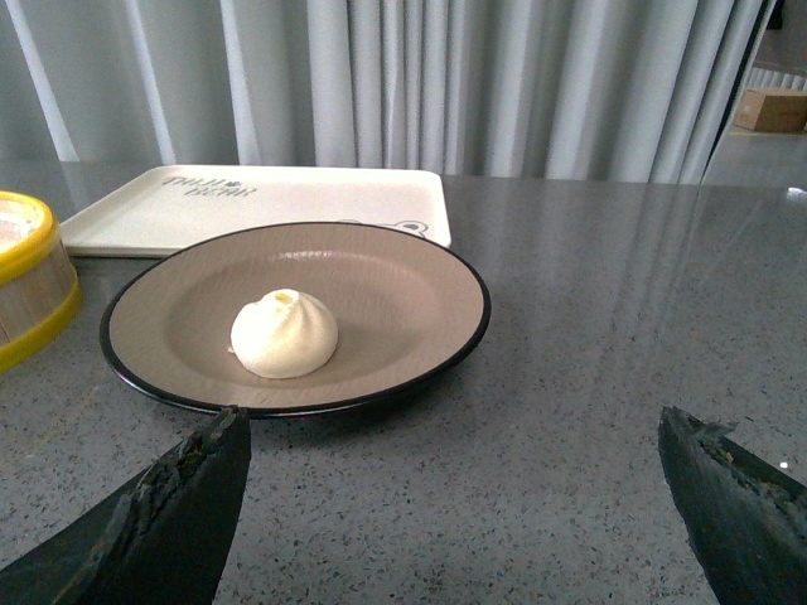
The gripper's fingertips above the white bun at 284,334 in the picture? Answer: No
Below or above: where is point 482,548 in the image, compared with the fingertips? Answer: Below
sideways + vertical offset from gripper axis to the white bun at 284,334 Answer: Left 7.0 cm, down 7.2 cm
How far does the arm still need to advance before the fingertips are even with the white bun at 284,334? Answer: 14.3 cm
